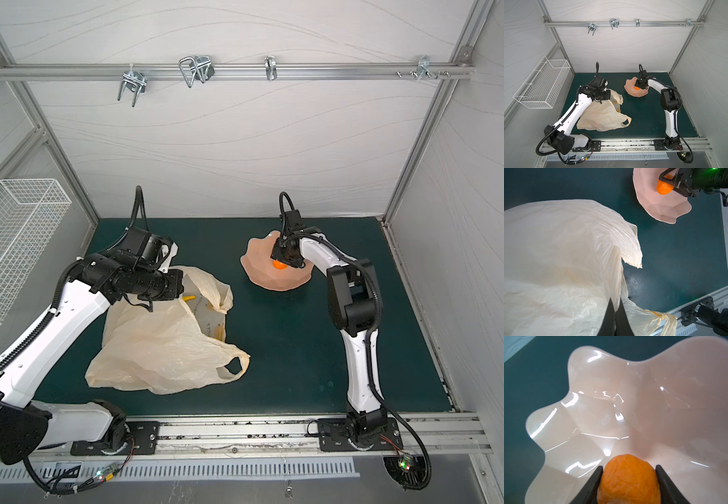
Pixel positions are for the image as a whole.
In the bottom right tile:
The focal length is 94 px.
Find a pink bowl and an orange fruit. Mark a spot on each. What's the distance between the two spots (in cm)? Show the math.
Pink bowl: at (679, 408), depth ≈ 9.7 cm
Orange fruit: at (628, 482), depth ≈ 6.6 cm
Difference in the image plane ≈ 7.3 cm
Depth difference = 9.7 - 6.6 = 3.1 cm
Distance = √(difference in the image plane² + depth difference²) = √(7.3² + 3.1²) = 7.9 cm
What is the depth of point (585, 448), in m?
0.143
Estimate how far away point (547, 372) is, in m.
0.195
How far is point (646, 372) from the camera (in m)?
0.109
